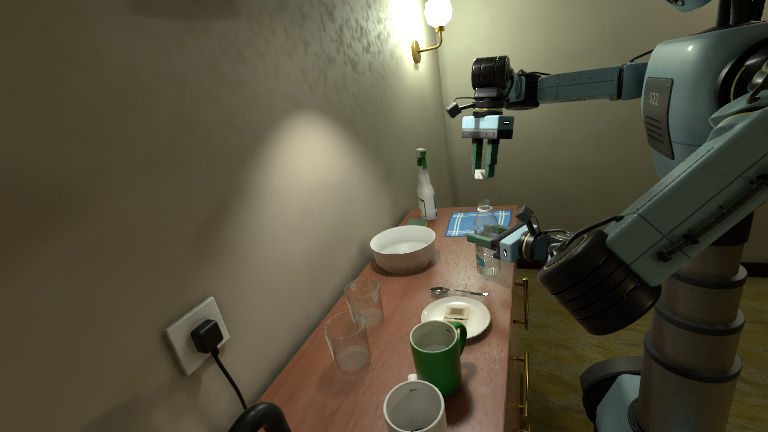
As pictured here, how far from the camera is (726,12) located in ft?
1.792

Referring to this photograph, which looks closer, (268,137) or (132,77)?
(132,77)

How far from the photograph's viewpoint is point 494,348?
0.627 meters

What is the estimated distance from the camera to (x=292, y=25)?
75.1 cm

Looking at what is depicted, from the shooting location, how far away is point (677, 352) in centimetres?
71.4

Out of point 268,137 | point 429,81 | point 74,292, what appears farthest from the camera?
point 429,81

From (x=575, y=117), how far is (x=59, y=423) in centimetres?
220.3

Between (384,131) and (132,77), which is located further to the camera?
(384,131)

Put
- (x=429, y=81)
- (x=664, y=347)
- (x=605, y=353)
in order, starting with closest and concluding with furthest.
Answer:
1. (x=664, y=347)
2. (x=605, y=353)
3. (x=429, y=81)

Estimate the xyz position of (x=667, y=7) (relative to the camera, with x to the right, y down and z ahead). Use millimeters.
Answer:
(1323, -973, 1565)

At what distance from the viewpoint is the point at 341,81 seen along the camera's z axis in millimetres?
944

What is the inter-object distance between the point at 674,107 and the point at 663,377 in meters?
0.594

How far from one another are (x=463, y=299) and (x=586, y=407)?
31.33 inches

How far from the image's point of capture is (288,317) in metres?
0.715

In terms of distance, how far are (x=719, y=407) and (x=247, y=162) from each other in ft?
3.576

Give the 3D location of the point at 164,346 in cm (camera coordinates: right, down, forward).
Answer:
(-31.0, 18.4, 47.3)

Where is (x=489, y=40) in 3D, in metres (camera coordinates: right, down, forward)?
(0.589, -0.980, 1.873)

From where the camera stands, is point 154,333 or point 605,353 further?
point 605,353

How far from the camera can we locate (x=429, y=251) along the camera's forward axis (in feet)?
3.037

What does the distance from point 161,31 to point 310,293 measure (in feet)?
1.842

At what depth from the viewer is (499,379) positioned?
56.2 centimetres

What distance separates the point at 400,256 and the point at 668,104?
2.031 feet

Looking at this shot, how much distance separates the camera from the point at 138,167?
17.61 inches
